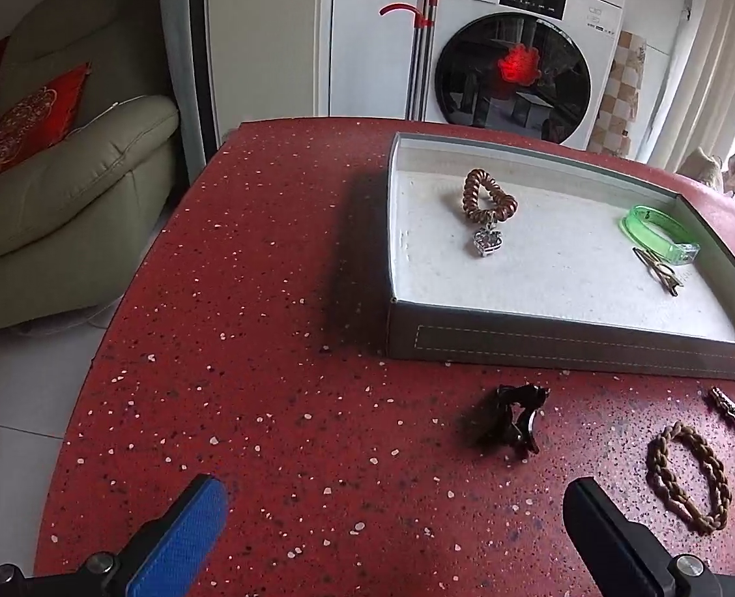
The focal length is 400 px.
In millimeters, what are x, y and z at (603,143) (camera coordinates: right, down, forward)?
(816, -588, 1183)

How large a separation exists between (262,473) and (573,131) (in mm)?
1377

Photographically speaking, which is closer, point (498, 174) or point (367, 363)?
point (367, 363)

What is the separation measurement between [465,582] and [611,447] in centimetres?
9.5

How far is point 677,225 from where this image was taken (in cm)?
29.4

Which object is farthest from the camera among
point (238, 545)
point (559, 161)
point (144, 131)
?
point (144, 131)

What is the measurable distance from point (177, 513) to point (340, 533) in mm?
70

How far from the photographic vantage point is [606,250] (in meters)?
0.26

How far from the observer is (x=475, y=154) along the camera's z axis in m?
0.32

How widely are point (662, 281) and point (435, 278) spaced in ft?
0.59

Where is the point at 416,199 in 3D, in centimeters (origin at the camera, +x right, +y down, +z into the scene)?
(3.5, -7.5, 29.6)

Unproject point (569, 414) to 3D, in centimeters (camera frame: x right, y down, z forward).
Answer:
(9.5, 5.2, 16.6)

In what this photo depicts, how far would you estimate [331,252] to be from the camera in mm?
251

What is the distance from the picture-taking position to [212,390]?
0.575 ft

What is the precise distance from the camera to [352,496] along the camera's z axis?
14.0cm

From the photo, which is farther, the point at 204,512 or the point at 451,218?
the point at 451,218

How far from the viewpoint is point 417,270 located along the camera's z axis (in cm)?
23.3

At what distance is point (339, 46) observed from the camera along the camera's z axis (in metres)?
1.04

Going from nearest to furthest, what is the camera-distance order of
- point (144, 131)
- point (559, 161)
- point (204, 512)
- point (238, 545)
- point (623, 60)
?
point (204, 512)
point (238, 545)
point (559, 161)
point (144, 131)
point (623, 60)

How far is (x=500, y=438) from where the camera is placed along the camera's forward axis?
0.512 ft

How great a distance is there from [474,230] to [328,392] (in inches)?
6.19

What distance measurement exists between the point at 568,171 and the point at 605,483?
275 mm

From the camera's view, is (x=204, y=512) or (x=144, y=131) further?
(x=144, y=131)
